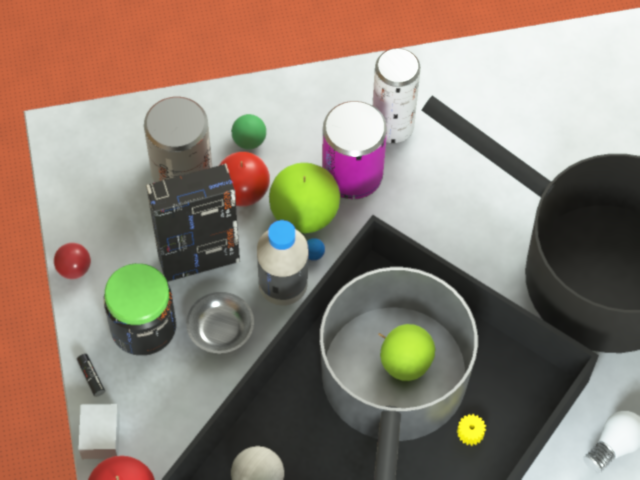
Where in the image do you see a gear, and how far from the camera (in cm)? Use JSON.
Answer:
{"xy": [471, 429], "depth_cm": 183.5}

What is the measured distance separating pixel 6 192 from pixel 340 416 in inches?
45.98

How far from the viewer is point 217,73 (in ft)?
9.656

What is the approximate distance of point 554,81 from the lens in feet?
6.746

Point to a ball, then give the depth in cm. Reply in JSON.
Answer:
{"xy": [315, 249], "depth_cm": 191.6}

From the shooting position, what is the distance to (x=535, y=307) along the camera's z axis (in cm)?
190.6

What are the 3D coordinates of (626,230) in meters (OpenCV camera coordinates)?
(0.362, -0.011, 1.954)

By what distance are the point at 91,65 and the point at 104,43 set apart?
0.052 m

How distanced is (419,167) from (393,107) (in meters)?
0.097

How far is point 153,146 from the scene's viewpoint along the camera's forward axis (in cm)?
189.0

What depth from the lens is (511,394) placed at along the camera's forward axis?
1.857 metres

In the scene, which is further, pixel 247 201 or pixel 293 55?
pixel 293 55

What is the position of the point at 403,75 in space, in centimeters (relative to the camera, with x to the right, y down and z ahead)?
(9.6, -18.9, 189.9)

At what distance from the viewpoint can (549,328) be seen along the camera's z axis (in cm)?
181.6

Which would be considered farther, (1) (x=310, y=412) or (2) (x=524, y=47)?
(2) (x=524, y=47)

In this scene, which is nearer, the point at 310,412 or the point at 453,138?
the point at 310,412

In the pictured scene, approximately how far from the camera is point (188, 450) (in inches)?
68.75

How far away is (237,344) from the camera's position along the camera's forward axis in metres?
1.872

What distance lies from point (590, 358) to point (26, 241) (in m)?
1.266
